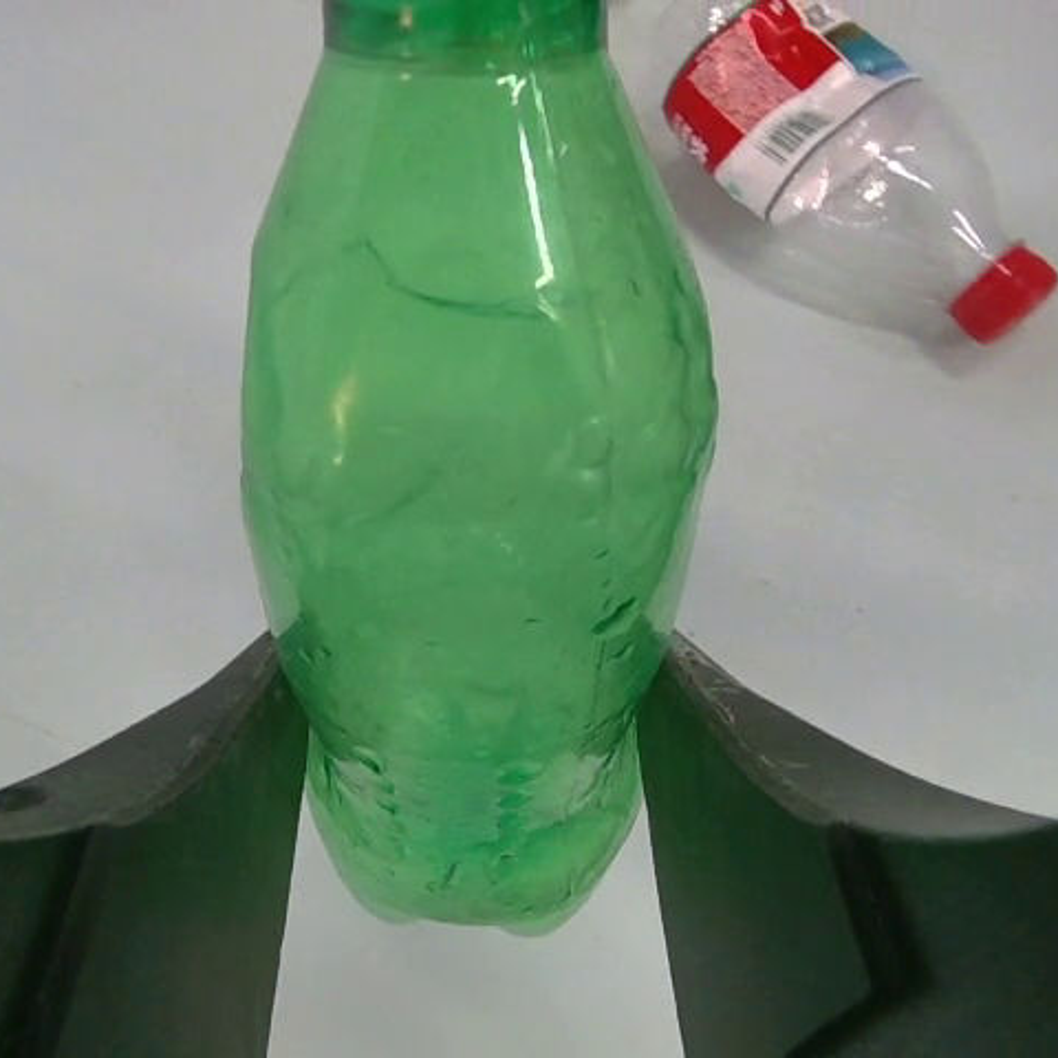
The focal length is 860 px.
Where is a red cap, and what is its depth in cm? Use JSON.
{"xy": [1003, 296], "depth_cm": 28.5}
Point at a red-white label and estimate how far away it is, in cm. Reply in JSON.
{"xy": [787, 71], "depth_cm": 30.9}
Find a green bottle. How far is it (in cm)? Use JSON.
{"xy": [479, 397], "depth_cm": 8.0}
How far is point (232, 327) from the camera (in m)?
0.404
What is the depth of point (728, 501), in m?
0.322
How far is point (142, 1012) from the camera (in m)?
0.073
